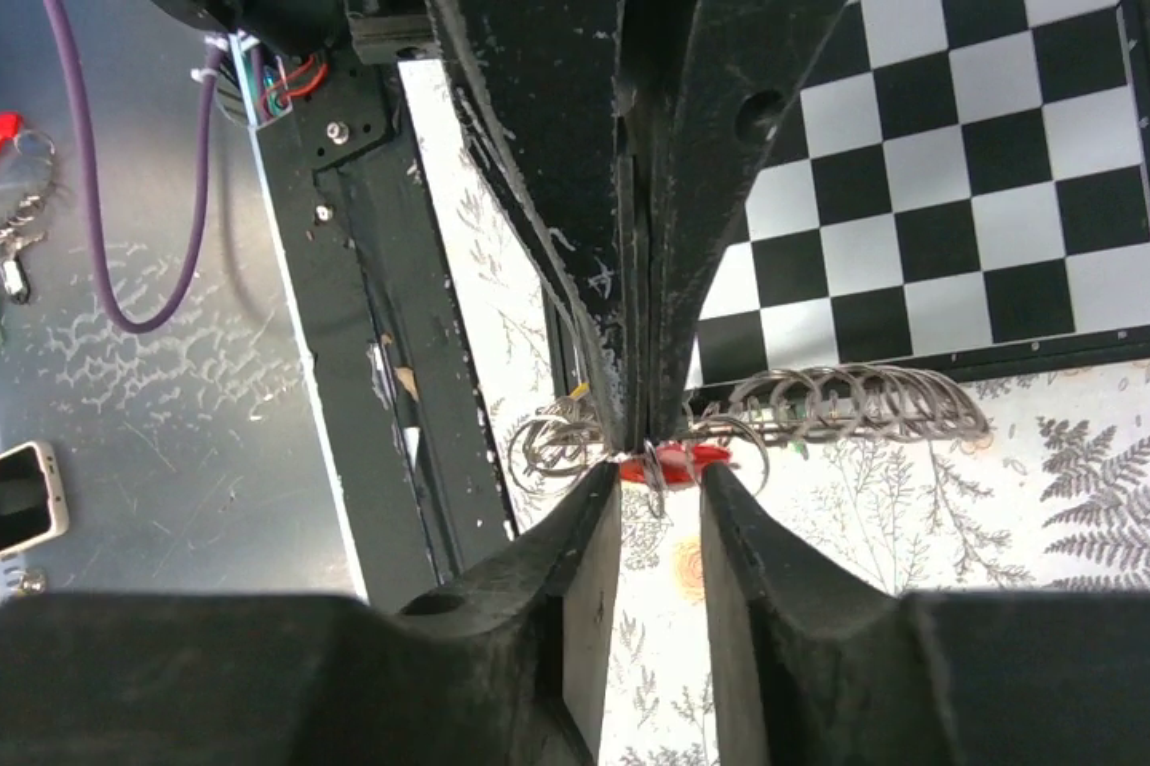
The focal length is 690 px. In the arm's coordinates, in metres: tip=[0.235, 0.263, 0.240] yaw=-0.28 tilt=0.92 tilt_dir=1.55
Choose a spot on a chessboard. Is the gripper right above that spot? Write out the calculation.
Chessboard: pixel (963, 243)
Where the gripper would land: (801, 426)
Error right in the image ≈ 0.079 m
Error up in the image ≈ 0.089 m
Image right, in the arm's axes = (cos(yaw), sin(yaw)) = (cos(-0.28), sin(-0.28)) = (0.961, -0.276)
Image up, in the arm's axes = (-sin(yaw), cos(yaw)) = (0.276, 0.961)
Move = error right * image right + error up * image up = 0.079 * (0.961, -0.276) + 0.089 * (0.276, 0.961) = (0.100, 0.064) m
Goal = tip + move = (0.235, 0.263) + (0.100, 0.064) = (0.335, 0.327) m
Distance to move = sqrt(0.100^2 + 0.064^2) = 0.119 m
Lined up (within 0.02 m)? 0.119 >= 0.02, so no
